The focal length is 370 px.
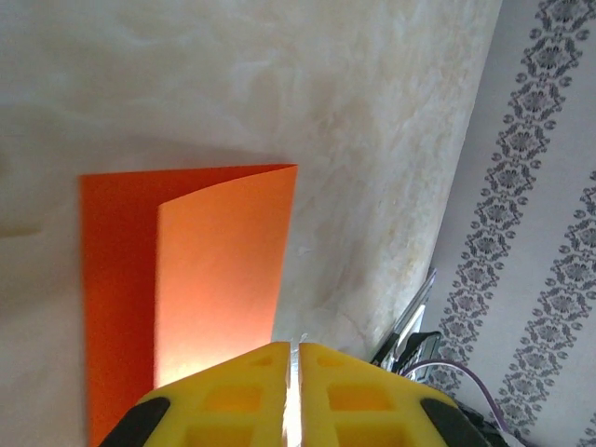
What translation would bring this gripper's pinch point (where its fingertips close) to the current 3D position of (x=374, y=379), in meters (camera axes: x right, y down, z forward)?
(0.015, -0.004, -0.023)

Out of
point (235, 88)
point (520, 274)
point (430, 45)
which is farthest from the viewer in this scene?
point (520, 274)

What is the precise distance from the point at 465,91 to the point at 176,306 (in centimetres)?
45.0

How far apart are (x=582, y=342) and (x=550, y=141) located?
0.32 m

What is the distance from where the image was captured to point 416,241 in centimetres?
46.2

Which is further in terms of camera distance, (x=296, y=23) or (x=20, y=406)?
(x=296, y=23)

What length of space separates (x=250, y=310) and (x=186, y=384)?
9.8 centimetres

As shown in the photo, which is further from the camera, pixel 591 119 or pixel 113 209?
pixel 591 119

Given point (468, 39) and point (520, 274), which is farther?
point (520, 274)

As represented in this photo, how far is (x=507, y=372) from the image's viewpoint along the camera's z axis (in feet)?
2.15

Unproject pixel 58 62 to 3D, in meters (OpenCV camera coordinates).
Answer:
(-0.051, -0.036, 0.079)

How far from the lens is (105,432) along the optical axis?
12.0 centimetres

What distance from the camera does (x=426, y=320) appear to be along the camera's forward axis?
0.72 m

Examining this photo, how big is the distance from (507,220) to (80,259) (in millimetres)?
642

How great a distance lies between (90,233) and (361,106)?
165 millimetres

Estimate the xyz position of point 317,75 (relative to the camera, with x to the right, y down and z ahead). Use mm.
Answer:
(11, -68, 165)

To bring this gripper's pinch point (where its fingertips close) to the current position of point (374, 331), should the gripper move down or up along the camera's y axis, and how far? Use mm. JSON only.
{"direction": "down", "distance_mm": 85}

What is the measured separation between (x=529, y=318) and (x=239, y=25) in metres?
0.68

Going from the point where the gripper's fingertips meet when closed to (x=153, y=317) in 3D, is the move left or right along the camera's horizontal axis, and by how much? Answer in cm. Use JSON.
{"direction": "left", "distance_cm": 4.5}

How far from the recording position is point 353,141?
21.8 cm

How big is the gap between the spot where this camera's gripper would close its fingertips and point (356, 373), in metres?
0.03

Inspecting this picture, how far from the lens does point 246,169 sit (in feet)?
0.46

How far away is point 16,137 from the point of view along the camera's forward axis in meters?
0.08

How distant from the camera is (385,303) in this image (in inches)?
16.40

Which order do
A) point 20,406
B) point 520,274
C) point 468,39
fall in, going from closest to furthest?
point 20,406
point 468,39
point 520,274

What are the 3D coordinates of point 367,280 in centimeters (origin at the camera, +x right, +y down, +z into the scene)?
(6.8, 4.9, 33.1)

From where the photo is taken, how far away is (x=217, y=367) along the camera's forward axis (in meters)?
0.08
